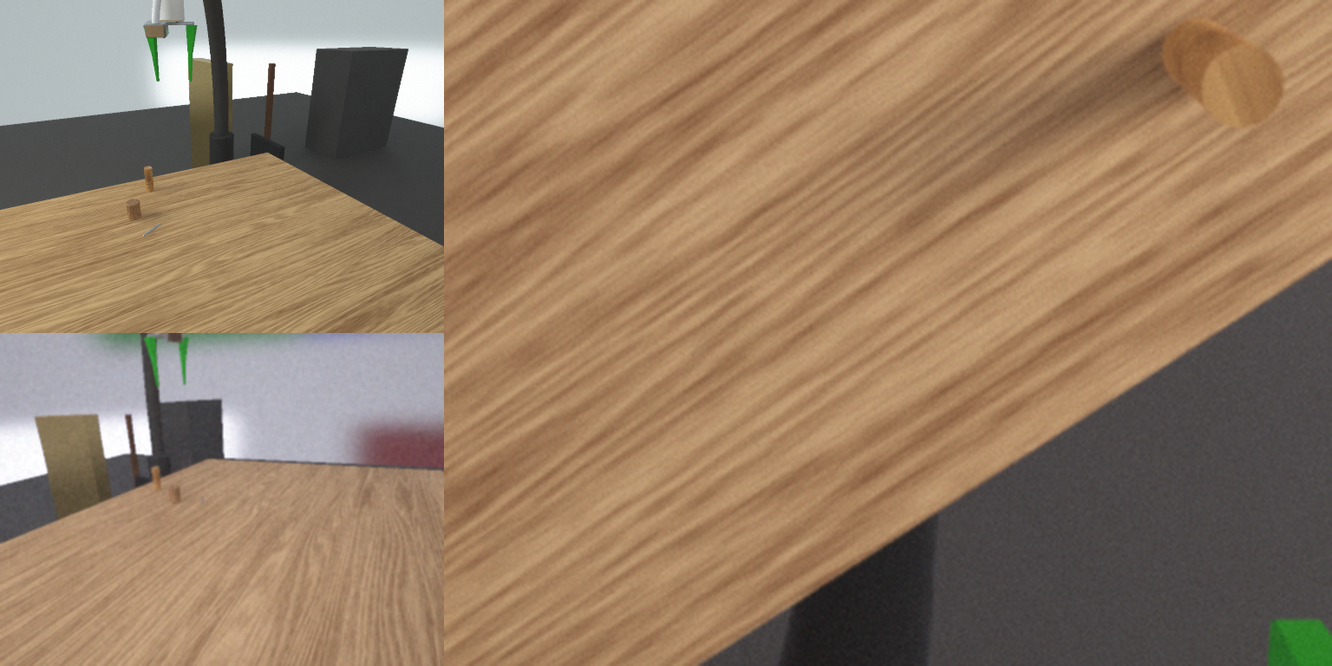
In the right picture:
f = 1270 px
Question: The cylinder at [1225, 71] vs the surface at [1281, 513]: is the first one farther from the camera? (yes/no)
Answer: no

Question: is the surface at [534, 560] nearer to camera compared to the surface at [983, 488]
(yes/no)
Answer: yes

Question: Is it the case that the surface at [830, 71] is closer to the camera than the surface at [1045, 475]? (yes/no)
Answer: yes

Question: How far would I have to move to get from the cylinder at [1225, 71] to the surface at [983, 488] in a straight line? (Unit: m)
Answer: 1.077 metres

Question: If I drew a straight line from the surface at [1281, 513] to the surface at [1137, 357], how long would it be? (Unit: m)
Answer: 1.030 metres

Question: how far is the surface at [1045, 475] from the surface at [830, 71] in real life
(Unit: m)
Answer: 1.019 metres

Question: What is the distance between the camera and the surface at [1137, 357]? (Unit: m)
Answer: 0.371 metres

